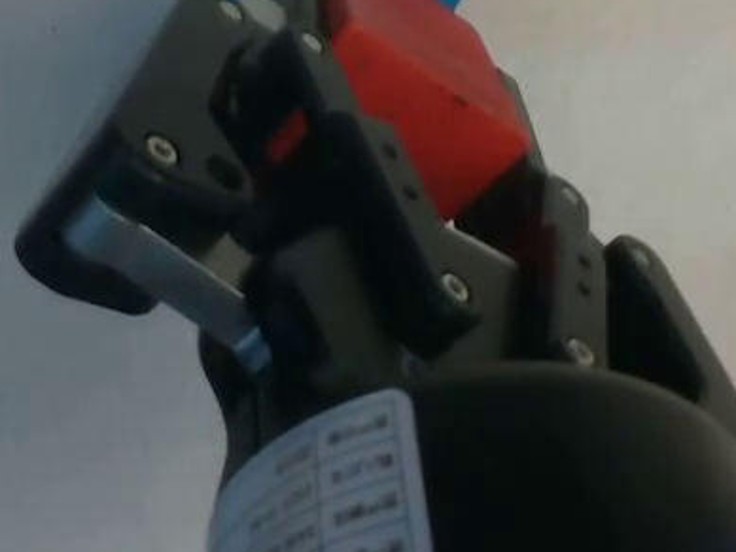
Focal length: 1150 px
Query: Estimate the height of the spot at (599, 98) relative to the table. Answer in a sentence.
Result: The spot at (599, 98) is 0 mm above the table.
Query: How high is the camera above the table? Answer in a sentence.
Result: The lens's height over the table is 319 mm.
